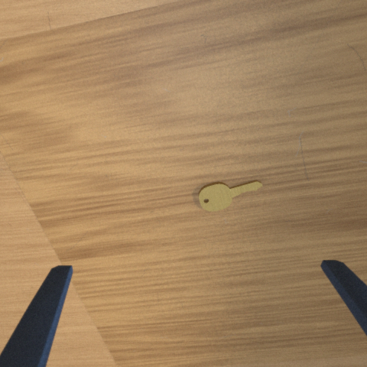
Seen from the camera, of the surface at (172, 119) and the surface at (168, 13) the further one is the surface at (172, 119).
Between the key at (223, 194) and the surface at (274, 337), the greater distance from the camera belongs to the surface at (274, 337).
The surface at (71, 353) has a depth from the camera of 331 mm.
